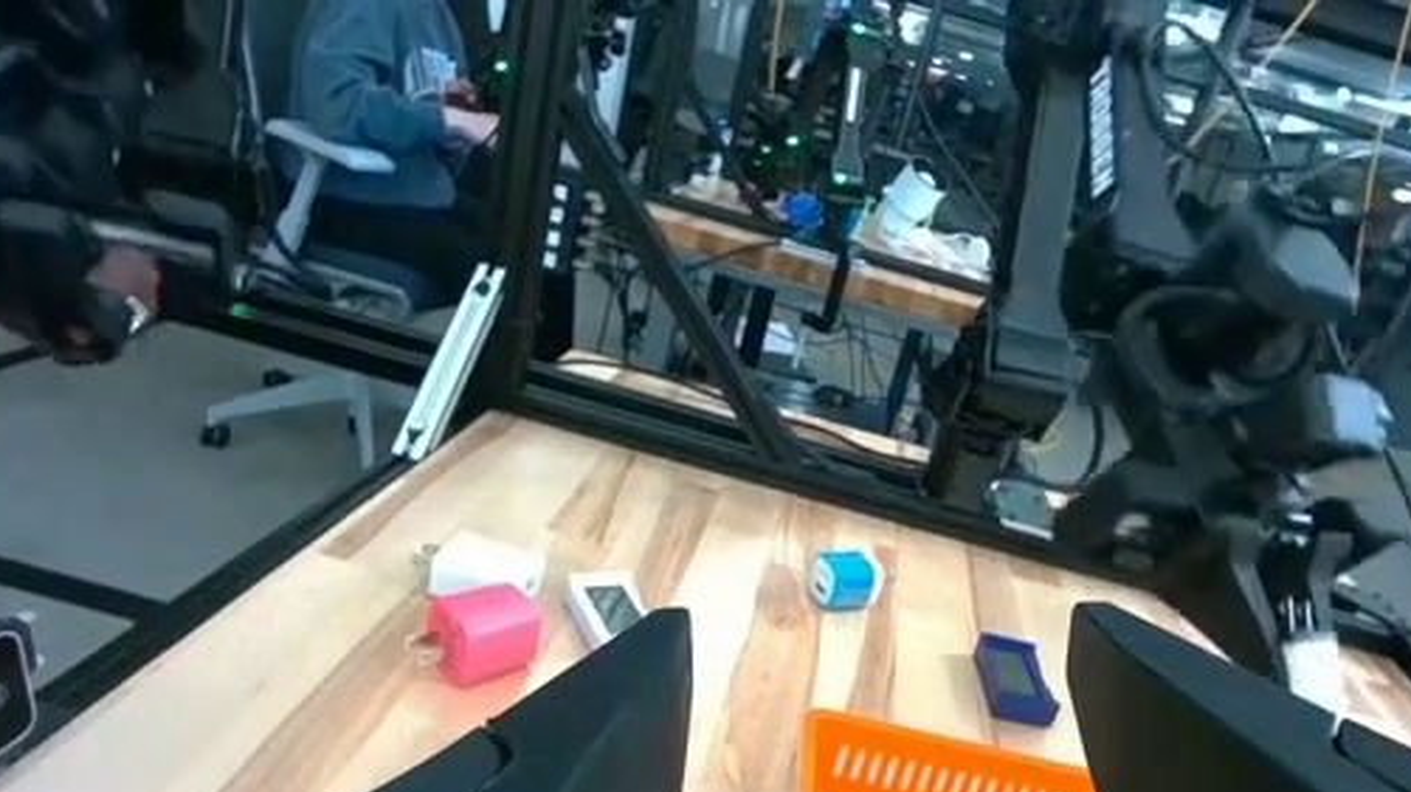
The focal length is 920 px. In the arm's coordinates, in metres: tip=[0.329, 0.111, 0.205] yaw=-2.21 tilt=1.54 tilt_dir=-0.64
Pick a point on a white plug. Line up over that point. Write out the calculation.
White plug: at (477, 562)
Going straight down, the gripper lands: below the picture
Offset right in the picture ≈ -0.149 m
Offset up in the picture ≈ 0.319 m
Picture right, in the arm's axes = (cos(yaw), sin(yaw)) = (cos(-2.21), sin(-2.21)) = (-0.597, -0.803)
Picture up, in the arm's axes = (-sin(yaw), cos(yaw)) = (0.803, -0.597)
Move = offset right × picture right + offset up × picture up = -0.149 × (-0.597, -0.803) + 0.319 × (0.803, -0.597) = (0.345, -0.071) m
Goal = tip + move = (0.329, 0.111) + (0.345, -0.071) = (0.674, 0.040) m
Distance to move = √(0.345² + (-0.071)²) = 0.352 m
Lined up before the move (within 0.02 m)? 0.352 ≥ 0.02, so no
